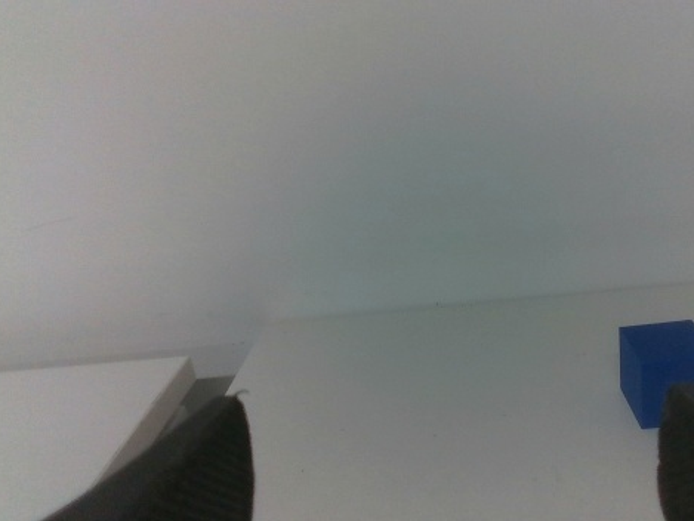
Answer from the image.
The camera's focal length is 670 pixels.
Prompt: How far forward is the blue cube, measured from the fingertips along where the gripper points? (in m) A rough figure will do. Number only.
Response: 0.28

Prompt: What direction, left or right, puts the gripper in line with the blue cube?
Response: right

